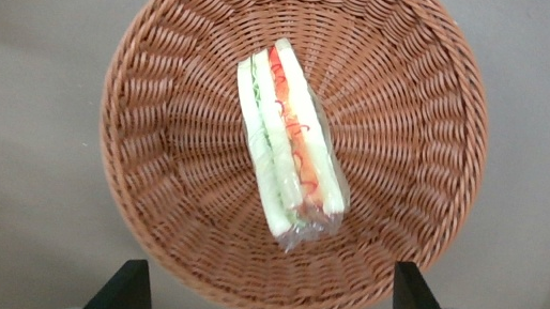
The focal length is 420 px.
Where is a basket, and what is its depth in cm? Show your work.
Pixel: (165, 194)
Opposite edges: (136, 236), (451, 18)
Size in the image = √((451 − 136)² + (236 − 18)²) = 383 px
Actual size ≈ 28.9 cm
Depth = focal length × actual size ÷ size in the image = 420 × 28.9 ÷ 383 = 31.7 cm
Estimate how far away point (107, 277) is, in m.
0.389
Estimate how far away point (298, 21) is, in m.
0.338
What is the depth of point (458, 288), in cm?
38.3
